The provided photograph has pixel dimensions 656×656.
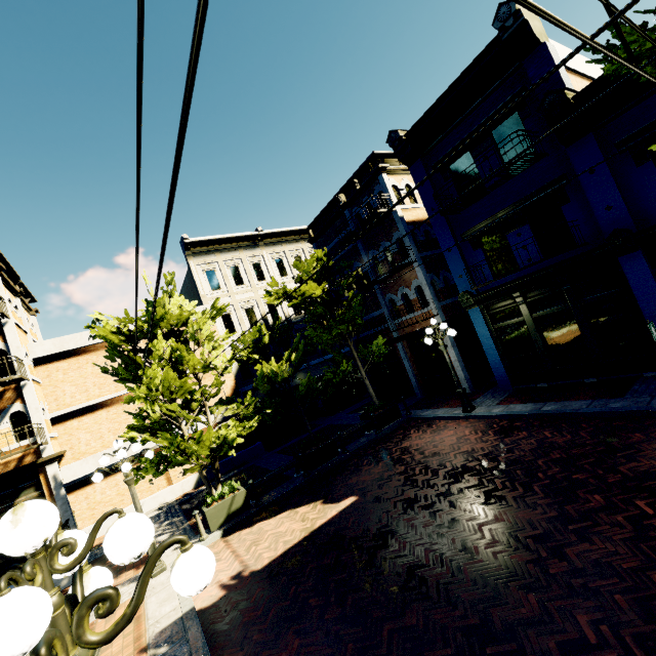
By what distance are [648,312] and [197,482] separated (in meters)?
18.9

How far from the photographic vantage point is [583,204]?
9805 millimetres

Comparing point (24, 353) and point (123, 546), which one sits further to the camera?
point (24, 353)

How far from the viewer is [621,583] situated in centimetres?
414

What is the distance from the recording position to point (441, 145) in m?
12.8

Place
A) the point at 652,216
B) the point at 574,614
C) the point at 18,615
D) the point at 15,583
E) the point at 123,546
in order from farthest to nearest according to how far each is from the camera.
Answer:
the point at 652,216, the point at 574,614, the point at 123,546, the point at 15,583, the point at 18,615

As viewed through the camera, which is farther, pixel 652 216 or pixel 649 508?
pixel 652 216

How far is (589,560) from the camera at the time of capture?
182 inches

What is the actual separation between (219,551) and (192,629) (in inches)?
119

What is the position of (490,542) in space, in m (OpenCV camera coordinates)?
(2.79, 3.69, 5.63)

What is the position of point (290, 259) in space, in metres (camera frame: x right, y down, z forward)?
(-2.75, -5.01, 24.11)

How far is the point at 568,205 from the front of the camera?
1011 centimetres

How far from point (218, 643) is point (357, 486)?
501cm

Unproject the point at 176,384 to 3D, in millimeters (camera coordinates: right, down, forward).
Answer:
(-4635, 1744, 10055)

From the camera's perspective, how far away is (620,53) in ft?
17.7

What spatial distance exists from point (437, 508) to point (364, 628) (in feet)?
9.80

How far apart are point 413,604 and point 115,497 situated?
15.4 m

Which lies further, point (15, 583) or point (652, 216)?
point (652, 216)

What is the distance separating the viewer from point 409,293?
1622 cm

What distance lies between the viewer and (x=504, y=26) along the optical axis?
375 inches

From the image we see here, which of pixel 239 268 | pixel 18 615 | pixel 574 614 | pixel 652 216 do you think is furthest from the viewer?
pixel 239 268

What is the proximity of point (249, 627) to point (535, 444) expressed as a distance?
749 cm

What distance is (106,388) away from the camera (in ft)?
52.4
